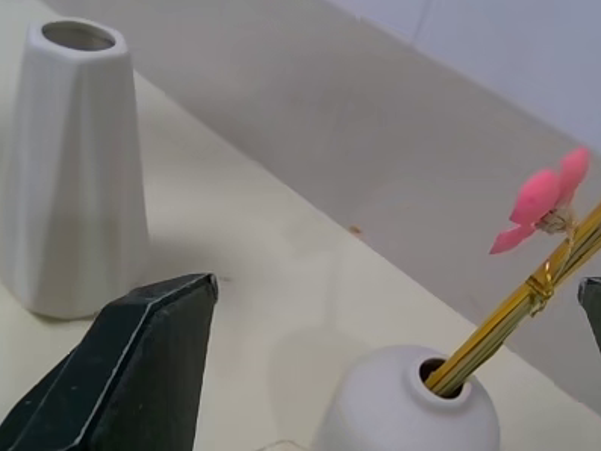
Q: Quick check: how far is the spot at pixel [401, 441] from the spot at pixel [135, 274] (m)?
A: It comes to 0.178 m.
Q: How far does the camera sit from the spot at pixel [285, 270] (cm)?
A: 40.8 cm or so.
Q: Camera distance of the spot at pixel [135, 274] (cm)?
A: 33.1 cm from the camera.
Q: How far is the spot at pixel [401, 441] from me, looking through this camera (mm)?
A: It's roughly 218 mm from the lens.
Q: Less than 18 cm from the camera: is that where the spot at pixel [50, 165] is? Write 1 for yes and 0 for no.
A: 0
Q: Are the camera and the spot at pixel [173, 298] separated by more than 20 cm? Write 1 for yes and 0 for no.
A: 0
